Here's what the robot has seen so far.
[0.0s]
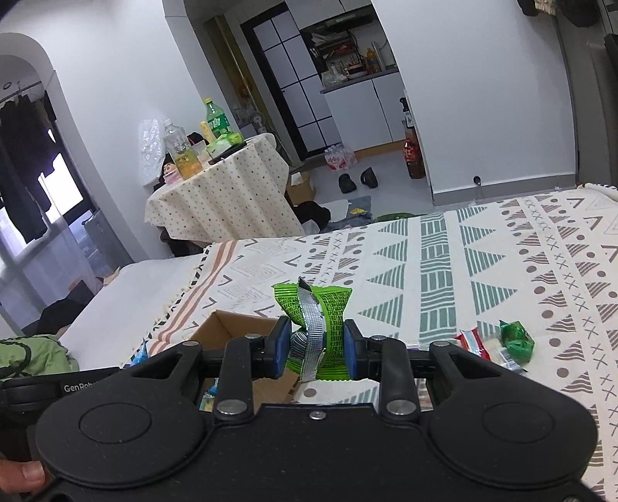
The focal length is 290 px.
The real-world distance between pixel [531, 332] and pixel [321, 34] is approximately 3.19 meters.
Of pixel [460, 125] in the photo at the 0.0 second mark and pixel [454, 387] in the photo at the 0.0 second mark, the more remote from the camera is pixel [460, 125] in the photo at the 0.0 second mark.
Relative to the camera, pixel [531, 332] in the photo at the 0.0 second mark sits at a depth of 0.29 meters.
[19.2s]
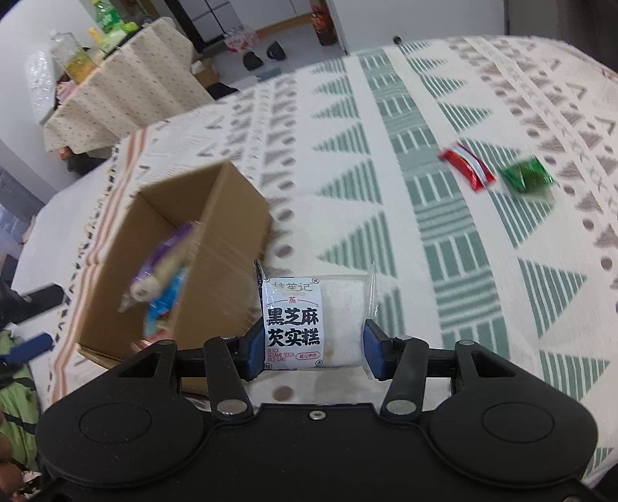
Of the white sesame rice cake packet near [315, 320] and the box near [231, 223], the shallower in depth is the white sesame rice cake packet.
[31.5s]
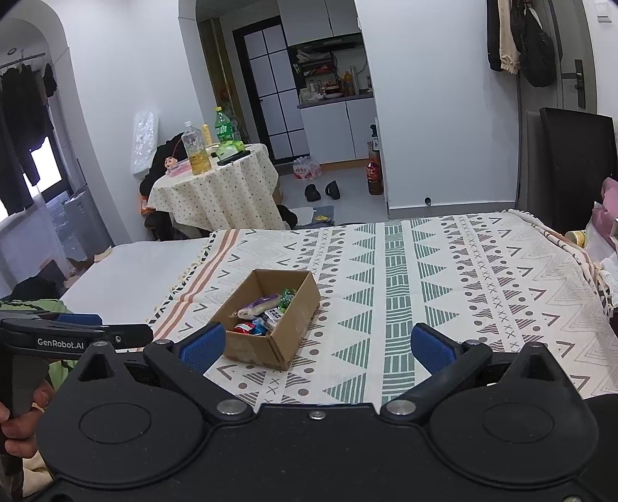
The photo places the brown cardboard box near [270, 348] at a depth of 0.47 meters.
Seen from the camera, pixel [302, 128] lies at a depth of 3.34 meters.
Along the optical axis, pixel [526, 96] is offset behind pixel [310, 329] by 0.57 meters.
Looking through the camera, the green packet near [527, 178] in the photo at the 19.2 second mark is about 0.22 meters away.
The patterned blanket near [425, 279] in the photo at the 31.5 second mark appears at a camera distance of 0.66 meters.
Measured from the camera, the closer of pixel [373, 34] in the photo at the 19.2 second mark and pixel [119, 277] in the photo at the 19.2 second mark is pixel [119, 277] in the photo at the 19.2 second mark.
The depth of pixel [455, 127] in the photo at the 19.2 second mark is 0.31 meters.
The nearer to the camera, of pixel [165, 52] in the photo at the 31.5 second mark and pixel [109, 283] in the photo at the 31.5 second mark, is pixel [109, 283] in the photo at the 31.5 second mark.
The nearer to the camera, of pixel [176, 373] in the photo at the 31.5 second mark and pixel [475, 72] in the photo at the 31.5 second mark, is pixel [176, 373] in the photo at the 31.5 second mark.
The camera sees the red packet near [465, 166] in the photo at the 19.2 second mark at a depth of 0.27 meters.
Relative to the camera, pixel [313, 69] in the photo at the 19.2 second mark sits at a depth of 0.49 meters.
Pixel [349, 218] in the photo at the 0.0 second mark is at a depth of 1.76 meters.
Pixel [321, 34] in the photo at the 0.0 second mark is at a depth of 2.38 meters.
